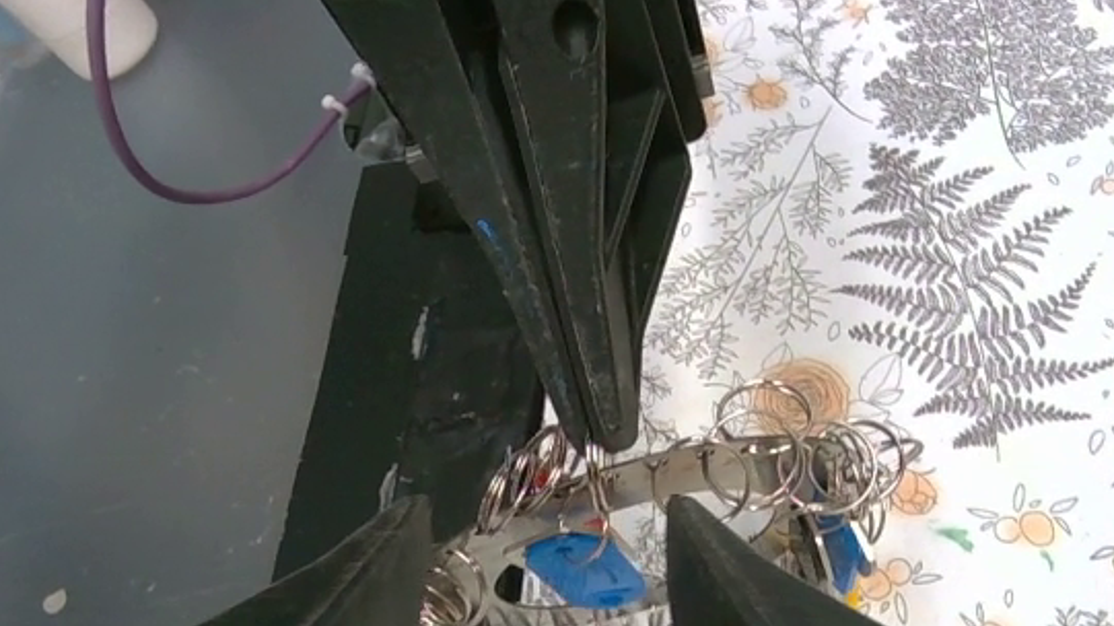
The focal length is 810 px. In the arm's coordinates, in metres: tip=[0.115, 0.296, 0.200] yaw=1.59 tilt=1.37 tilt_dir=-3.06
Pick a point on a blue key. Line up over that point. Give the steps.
Blue key: pixel (596, 583)
Where the gripper would land: (608, 587)
Error right in the picture ≈ -0.003 m
Error up in the picture ≈ 0.002 m
Picture right, in the arm's axes = (cos(yaw), sin(yaw)) = (cos(1.59), sin(1.59)) = (-0.019, 1.000)
Picture up, in the arm's axes = (-sin(yaw), cos(yaw)) = (-1.000, -0.019)
Move = error right · picture right + error up · picture up = -0.003 · (-0.019, 1.000) + 0.002 · (-1.000, -0.019) = (-0.002, -0.003) m
Goal = tip + move = (0.115, 0.296) + (-0.002, -0.003) = (0.113, 0.293) m
Length of the move = √((-0.002)² + (-0.003)²) = 0.004 m
Lined up before moving (within 0.02 m)? 0.004 < 0.02, so yes
